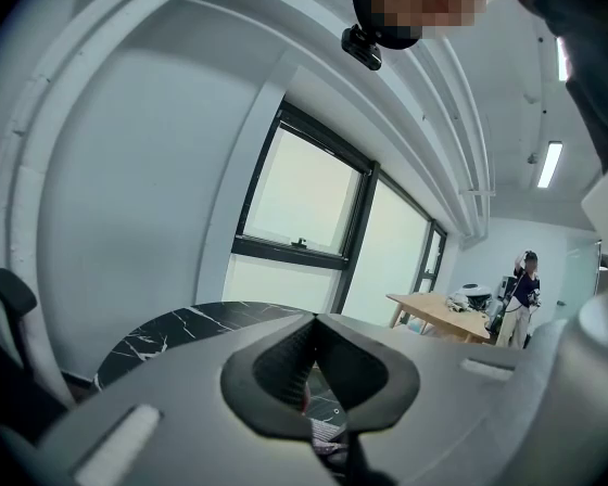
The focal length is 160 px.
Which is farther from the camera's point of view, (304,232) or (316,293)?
(316,293)

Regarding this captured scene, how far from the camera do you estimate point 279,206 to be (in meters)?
1.01

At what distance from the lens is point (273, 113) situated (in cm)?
52.9

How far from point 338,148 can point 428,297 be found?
64.50 inches

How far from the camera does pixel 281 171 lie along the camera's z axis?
3.159 ft

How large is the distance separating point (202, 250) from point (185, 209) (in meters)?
0.15

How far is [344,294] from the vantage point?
1.27m

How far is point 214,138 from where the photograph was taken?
468 millimetres

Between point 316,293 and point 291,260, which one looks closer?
point 291,260

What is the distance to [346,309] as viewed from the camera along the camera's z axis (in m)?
1.48

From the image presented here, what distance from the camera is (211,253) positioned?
1.742ft

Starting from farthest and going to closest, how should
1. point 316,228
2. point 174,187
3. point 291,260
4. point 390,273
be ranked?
point 390,273 → point 316,228 → point 291,260 → point 174,187

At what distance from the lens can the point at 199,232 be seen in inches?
19.97

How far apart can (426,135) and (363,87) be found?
636 mm

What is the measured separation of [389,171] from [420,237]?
4.276 feet

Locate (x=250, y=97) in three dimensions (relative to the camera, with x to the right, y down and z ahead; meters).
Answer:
(-0.216, -0.557, 0.482)

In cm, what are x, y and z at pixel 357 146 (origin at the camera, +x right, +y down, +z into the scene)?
(40.7, -73.9, 109.7)
